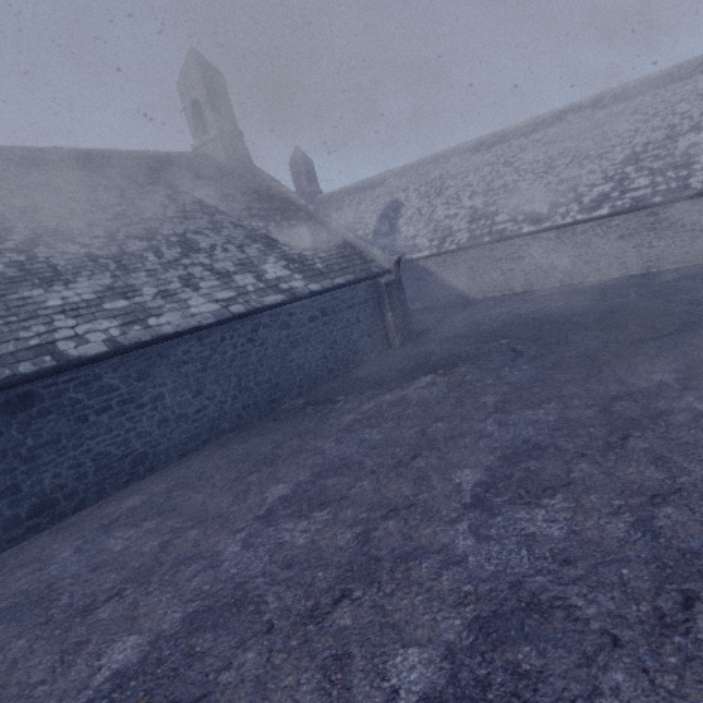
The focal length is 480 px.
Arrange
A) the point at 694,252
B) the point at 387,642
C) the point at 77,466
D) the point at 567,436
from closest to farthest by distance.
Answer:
the point at 387,642, the point at 567,436, the point at 77,466, the point at 694,252

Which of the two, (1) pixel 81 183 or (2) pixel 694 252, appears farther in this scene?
(2) pixel 694 252

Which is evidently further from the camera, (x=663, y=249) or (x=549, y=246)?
(x=549, y=246)

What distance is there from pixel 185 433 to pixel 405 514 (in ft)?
23.1

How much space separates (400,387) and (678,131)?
19031 mm

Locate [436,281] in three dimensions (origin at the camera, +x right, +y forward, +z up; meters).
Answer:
(4.98, 27.12, 4.04)

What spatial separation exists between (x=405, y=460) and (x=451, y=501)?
5.72 ft

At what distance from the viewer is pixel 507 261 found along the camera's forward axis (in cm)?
2421

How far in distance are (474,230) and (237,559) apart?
890 inches

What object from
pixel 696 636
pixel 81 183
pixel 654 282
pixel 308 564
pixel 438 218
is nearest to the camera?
pixel 696 636

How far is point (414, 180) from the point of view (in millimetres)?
31665

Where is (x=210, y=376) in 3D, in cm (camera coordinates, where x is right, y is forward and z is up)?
(-347, 1241, -64)

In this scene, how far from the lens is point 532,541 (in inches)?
204

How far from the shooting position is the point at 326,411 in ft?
40.4

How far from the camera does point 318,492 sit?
7907 millimetres

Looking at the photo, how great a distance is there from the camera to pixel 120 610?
6.22m

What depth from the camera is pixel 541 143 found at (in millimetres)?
25979

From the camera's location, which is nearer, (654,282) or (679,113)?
(654,282)

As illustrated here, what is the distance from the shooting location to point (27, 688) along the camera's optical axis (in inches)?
209

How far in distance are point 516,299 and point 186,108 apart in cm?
1653

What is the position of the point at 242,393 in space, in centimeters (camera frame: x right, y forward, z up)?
(-284, 1306, -111)

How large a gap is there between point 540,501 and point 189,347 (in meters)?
9.03

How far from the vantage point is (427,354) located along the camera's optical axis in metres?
15.6
